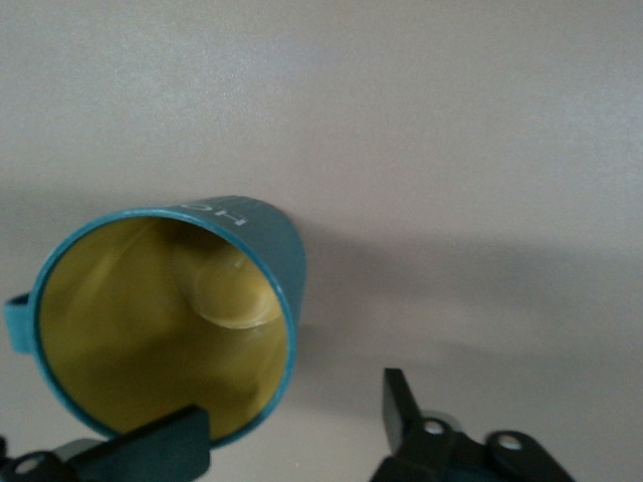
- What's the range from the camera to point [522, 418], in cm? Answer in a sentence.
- The depth of point [522, 418] is 22.4 cm.
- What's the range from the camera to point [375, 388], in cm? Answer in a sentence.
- The depth of point [375, 388] is 22.5 cm.
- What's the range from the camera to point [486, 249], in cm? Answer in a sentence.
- The depth of point [486, 249] is 20.7 cm.
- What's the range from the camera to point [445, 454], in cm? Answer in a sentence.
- The depth of point [445, 454] is 9.9 cm.
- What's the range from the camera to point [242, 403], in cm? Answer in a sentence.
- The depth of point [242, 403] is 15.9 cm.
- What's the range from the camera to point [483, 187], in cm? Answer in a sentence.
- The depth of point [483, 187] is 20.1 cm.
